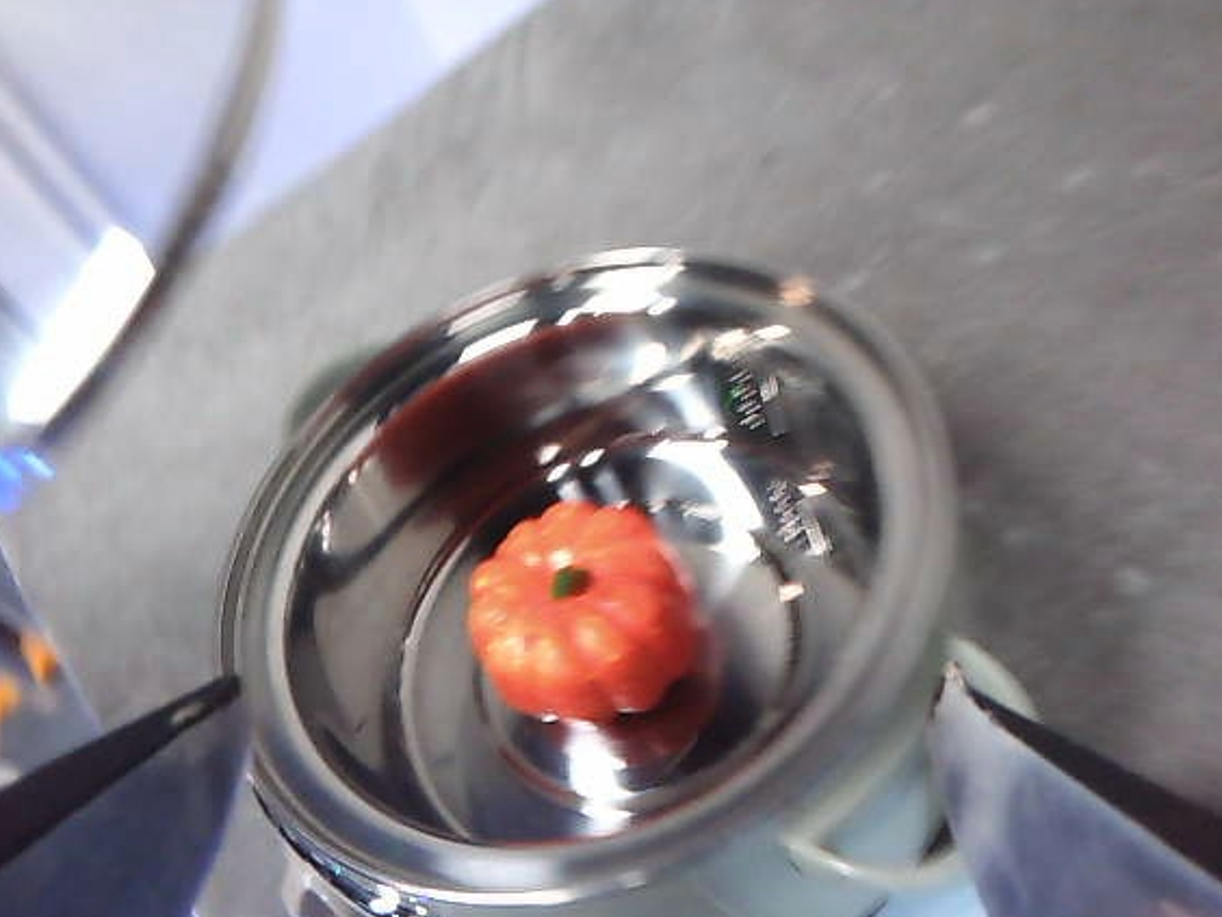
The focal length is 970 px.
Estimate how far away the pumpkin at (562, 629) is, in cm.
33.4
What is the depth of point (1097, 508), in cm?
39.7
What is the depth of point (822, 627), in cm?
36.0
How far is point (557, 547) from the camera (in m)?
0.340
